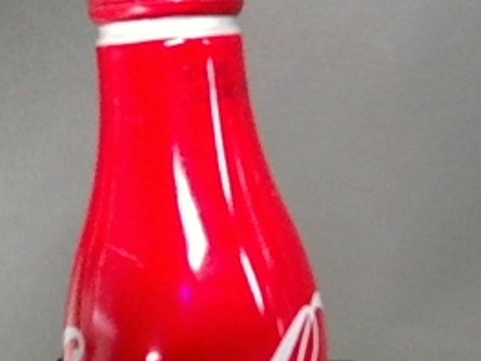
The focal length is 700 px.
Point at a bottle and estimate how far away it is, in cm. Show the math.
Pixel: (194, 336)
Edges: (77, 252), (303, 252)
Apparent span = 303 − 77 = 226 px
Real span ≈ 4.0 cm
Distance from the camera = focal length × real span / apparent span = 700 × 4.0 / 226 = 12.4 cm
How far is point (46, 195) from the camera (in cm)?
34.7
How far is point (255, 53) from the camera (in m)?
0.34
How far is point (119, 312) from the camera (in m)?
0.12
